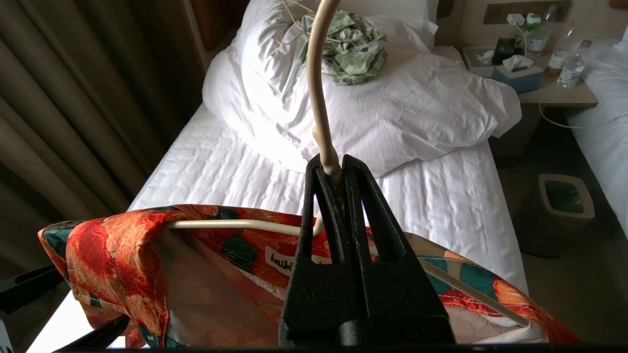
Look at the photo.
which of point (541,158) and point (543,259) does the camera see from farther away
Answer:
I think point (541,158).
70cm — is point (593,122) closer than that to the camera?
Answer:
No
Not the pixel distance, the real one: how far is point (49,149) from point (197,27)? Give it in cm.
Answer:
roughly 85cm
So how far is point (541,158) from point (543,259)? Give it in cm.
Answer:
55cm or so.
Distance of point (37,143) from the lens? Give it in cm.
Answer:
Roughly 131cm.
How far away does point (197,27) sit from the point where this was shot? Give it in cm.
Answer:
Maybe 140cm.
Along the viewing direction, how far away is point (49,149)? Give it in cm.
Answer:
That's 138cm.
What distance is point (564,38) from the camera at? Give it in cm.
Answer:
That's 143cm.
